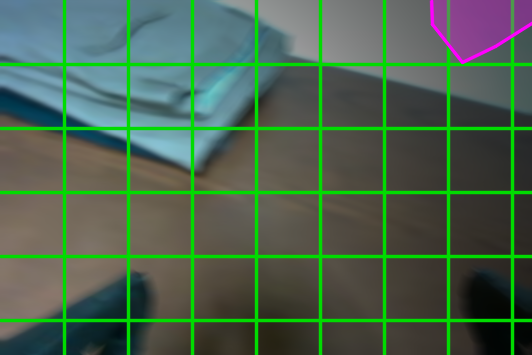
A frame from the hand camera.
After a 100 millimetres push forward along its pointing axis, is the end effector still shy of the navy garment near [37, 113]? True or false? true
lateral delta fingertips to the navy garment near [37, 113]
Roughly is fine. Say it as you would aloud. left two hundred fifty-nine millimetres
